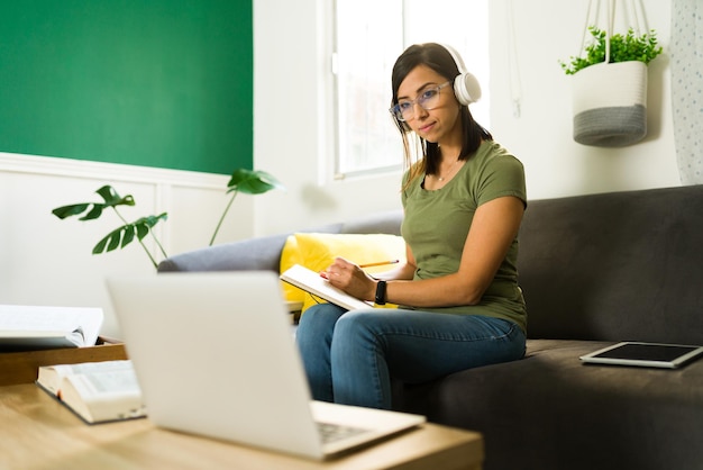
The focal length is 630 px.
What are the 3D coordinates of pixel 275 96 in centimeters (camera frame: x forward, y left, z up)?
(366, 44, 80)

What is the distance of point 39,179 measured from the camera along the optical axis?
2953mm

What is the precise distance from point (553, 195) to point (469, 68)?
746 mm

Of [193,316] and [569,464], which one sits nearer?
[193,316]

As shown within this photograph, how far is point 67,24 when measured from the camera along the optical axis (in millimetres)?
3068

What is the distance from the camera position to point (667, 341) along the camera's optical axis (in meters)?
1.56

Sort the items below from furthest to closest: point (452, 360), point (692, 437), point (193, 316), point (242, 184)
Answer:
1. point (242, 184)
2. point (452, 360)
3. point (692, 437)
4. point (193, 316)

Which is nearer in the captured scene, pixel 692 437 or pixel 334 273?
pixel 692 437

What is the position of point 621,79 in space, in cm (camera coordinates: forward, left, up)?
(186, -79, 46)

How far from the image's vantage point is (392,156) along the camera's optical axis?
3090mm

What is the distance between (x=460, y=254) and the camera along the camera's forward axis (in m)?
1.43

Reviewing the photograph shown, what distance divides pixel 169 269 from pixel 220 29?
1947mm

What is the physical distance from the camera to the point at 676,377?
1130mm

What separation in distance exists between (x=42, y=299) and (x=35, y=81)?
1017 mm

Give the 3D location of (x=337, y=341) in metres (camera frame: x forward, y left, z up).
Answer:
(1.20, 0.03, -0.20)

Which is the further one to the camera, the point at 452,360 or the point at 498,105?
the point at 498,105

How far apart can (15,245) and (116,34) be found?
3.87 feet

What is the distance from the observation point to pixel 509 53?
2.40m

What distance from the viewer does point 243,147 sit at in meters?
3.76

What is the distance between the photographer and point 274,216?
3631 mm

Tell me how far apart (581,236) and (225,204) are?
230cm

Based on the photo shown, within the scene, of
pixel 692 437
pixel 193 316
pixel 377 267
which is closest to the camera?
pixel 193 316

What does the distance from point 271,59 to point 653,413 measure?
312 centimetres
